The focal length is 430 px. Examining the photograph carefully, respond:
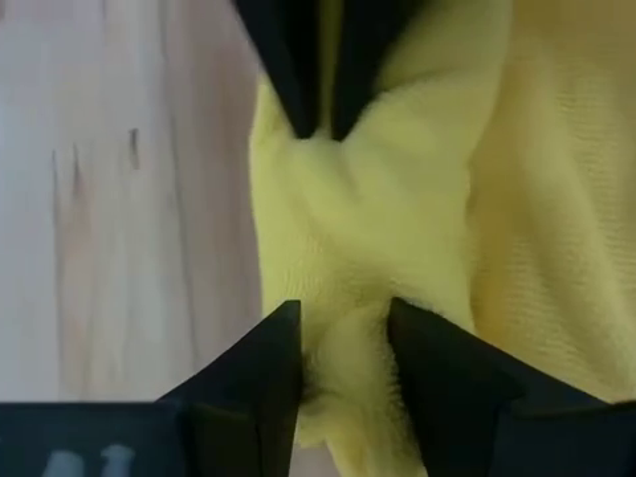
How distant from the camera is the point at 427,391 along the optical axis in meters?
0.08

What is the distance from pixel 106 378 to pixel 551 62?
0.17 meters

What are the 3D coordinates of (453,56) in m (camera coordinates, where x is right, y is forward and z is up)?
(0.038, 0.121, 0.051)

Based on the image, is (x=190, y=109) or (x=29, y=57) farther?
(x=29, y=57)

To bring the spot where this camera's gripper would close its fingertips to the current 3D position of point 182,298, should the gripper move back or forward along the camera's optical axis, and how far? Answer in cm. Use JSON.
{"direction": "forward", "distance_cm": 3.3}

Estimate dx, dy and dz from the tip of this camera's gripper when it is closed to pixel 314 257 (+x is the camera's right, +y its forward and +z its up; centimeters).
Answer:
(-0.8, 0.6, 1.5)

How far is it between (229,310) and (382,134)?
0.237ft

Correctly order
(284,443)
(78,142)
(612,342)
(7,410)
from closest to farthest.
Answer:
(7,410) → (284,443) → (612,342) → (78,142)

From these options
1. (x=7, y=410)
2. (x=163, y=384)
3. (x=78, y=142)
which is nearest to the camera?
(x=7, y=410)

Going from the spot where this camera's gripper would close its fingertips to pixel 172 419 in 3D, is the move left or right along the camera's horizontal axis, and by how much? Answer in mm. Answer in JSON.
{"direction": "left", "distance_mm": 18}

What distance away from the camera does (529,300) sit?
0.11 meters

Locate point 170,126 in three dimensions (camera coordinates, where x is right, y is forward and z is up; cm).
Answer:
(-5.4, 15.4, 4.1)

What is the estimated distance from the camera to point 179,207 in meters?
0.15

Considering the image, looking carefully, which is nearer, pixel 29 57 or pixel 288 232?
pixel 288 232

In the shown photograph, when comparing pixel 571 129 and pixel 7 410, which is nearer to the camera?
pixel 7 410

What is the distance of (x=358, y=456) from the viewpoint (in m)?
0.10

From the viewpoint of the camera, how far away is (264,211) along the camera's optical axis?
0.12 m

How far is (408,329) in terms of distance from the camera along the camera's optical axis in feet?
0.30

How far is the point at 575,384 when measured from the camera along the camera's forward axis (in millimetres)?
106

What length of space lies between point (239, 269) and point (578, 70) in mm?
115

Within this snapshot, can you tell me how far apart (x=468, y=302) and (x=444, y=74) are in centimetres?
6.3

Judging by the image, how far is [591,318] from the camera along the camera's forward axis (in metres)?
0.11

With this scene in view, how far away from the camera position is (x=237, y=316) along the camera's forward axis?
0.14 meters

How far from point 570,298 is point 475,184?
0.04 meters

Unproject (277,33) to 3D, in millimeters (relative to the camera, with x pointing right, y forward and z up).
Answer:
(-10, 103, 49)

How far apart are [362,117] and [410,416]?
78mm

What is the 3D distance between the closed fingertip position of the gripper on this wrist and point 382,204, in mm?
31
